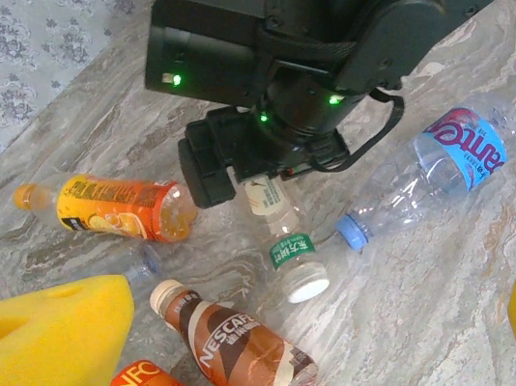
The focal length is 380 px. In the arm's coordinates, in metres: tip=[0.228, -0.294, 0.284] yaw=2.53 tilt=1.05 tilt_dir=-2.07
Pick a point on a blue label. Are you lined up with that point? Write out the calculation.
Blue label: at (454, 154)
Going straight down, the gripper lands at: (378, 374)
Gap right in the picture ≈ 0.084 m
Gap up in the picture ≈ 0.165 m
Picture right, in the arm's axes = (cos(yaw), sin(yaw)) = (cos(2.53), sin(2.53)) = (-0.819, 0.574)
Picture up, in the arm's axes = (-sin(yaw), cos(yaw)) = (-0.574, -0.819)
Move = gap right × picture right + gap up × picture up = 0.084 × (-0.819, 0.574) + 0.165 × (-0.574, -0.819) = (-0.164, -0.087) m
Goal = tip + move = (0.228, -0.294) + (-0.164, -0.087) = (0.064, -0.381) m
Length of the move = √((-0.164)² + (-0.087)²) = 0.186 m
Lined up (within 0.02 m)? 0.186 ≥ 0.02, so no
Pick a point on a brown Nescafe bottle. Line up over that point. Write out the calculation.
Brown Nescafe bottle: at (227, 338)
Going straight down, the gripper lands at: (378, 374)
Gap right in the picture ≈ -0.109 m
Gap up in the picture ≈ 0.021 m
Picture right, in the arm's axes = (cos(yaw), sin(yaw)) = (cos(2.53), sin(2.53)) = (-0.819, 0.574)
Picture up, in the arm's axes = (-sin(yaw), cos(yaw)) = (-0.574, -0.819)
Move = gap right × picture right + gap up × picture up = -0.109 × (-0.819, 0.574) + 0.021 × (-0.574, -0.819) = (0.077, -0.080) m
Goal = tip + move = (0.228, -0.294) + (0.077, -0.080) = (0.305, -0.374) m
Length of the move = √(0.077² + (-0.080)²) = 0.111 m
Lined up before moving (within 0.02 m)? 0.111 ≥ 0.02, so no
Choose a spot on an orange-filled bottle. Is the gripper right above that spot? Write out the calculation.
Orange-filled bottle: at (116, 207)
Going straight down, the gripper lands at: (378, 374)
Gap right in the picture ≈ -0.238 m
Gap up in the picture ≈ 0.137 m
Picture right, in the arm's axes = (cos(yaw), sin(yaw)) = (cos(2.53), sin(2.53)) = (-0.819, 0.574)
Picture up, in the arm's axes = (-sin(yaw), cos(yaw)) = (-0.574, -0.819)
Move = gap right × picture right + gap up × picture up = -0.238 × (-0.819, 0.574) + 0.137 × (-0.574, -0.819) = (0.116, -0.249) m
Goal = tip + move = (0.228, -0.294) + (0.116, -0.249) = (0.344, -0.543) m
Length of the move = √(0.116² + (-0.249)²) = 0.275 m
Lined up (within 0.02 m)? 0.275 ≥ 0.02, so no
